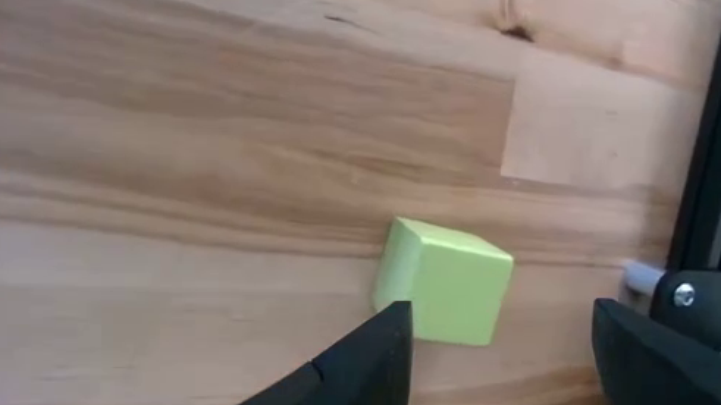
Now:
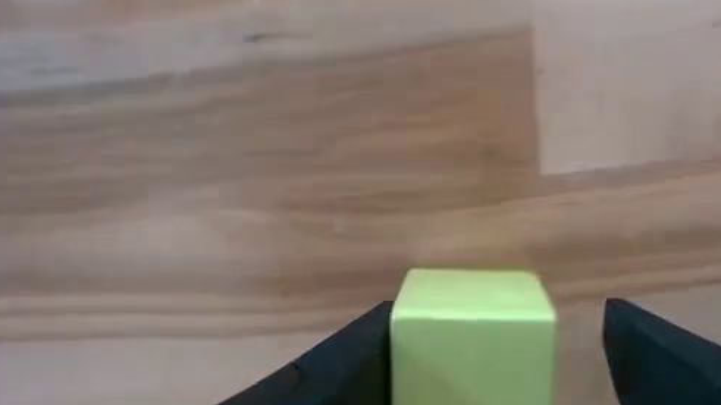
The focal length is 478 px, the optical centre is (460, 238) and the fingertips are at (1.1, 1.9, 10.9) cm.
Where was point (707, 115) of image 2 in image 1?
[592, 164]
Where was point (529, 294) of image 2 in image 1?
[489, 246]
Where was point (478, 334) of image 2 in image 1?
[467, 261]
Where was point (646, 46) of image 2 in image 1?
[573, 113]
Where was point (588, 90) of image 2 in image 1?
[537, 130]
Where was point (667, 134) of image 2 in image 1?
[571, 169]
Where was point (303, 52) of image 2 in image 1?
[365, 41]
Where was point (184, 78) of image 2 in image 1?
[265, 27]
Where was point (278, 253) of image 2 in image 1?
[300, 188]
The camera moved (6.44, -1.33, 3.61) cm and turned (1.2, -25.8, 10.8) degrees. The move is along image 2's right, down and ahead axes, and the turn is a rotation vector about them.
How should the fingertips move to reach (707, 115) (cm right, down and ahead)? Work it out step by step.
In image 1: (592, 164)
Lens distortion: small
Without the rotation = (592, 164) rotated by (-1.2, 25.8, -10.8) degrees = (853, 102)
Disparity in x = 853 - 707 = 146 px
Pixels from centre = 853 - 460 = 393 px
Depth = (focal length * move right - pixels from centre * move ahead) / disparity = (478 * 6.44 - 393 * 3.61) / 146 = (3078.32 - 1418.73) / 146 = 1659.59 / 146 = 11.4 cm
Right of the camera = (x - centre x) * depth / focal length = (707 - 460) * 11.4 / 478 = 5.9 cm
Down from the camera = (y - centre y) * depth / focal length = (115 - 238) * 11.4 / 478 = -2.9 cm
Offset = (right, down, depth) - fingertips = (5.9, -2.9, 11.4) - (1.1, 1.9, 10.9) = (4.8, -4.8, 0.5) cm
Between the fingers? no
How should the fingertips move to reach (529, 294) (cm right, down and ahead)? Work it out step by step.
In image 1: (489, 246)
Lens distortion: small
Without the rotation = (489, 246) rotated by (-1.2, 25.8, -10.8) degrees = (729, 229)
Disparity in x = 729 - 529 = 200 px
Pixels from centre = 729 - 460 = 269 px
Depth = (focal length * move right - pixels from centre * move ahead) / disparity = (478 * 6.44 - 269 * 3.61) / 200 = (3078.32 - 971.09) / 200 = 2107.23 / 200 = 10.5 cm
Right of the camera = (x - centre x) * depth / focal length = (529 - 460) * 10.5 / 478 = 1.5 cm
Down from the camera = (y - centre y) * depth / focal length = (294 - 238) * 10.5 / 478 = 1.2 cm
Offset = (right, down, depth) - fingertips = (1.5, 1.2, 10.5) - (1.1, 1.9, 10.9) = (0.4, -0.7, -0.4) cm
Between the fingers? yes
